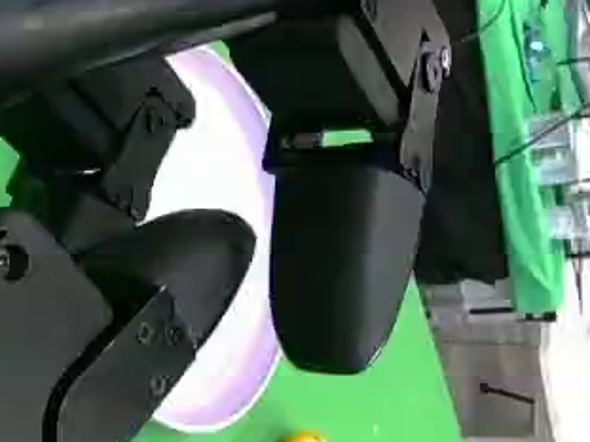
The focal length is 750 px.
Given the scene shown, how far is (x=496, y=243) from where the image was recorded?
1.046 meters

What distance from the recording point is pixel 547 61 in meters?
1.133

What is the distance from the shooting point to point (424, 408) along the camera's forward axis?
0.728m

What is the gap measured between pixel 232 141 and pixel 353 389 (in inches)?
9.34

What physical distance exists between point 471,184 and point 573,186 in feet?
0.531

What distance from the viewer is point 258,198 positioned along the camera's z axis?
0.468 m

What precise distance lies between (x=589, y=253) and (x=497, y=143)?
0.311 m

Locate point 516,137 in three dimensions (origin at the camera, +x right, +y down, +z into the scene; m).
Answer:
(0.295, -0.111, 0.976)

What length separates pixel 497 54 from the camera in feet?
3.066

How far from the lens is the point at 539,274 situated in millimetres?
1030

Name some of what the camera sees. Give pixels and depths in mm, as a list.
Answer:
- plate [219,393]: 395 mm

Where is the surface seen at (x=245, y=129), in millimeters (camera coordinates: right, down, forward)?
(-29, -56, 456)

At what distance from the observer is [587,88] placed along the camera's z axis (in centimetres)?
137.2

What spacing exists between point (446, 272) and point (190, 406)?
0.772 meters

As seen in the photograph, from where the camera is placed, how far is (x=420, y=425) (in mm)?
710
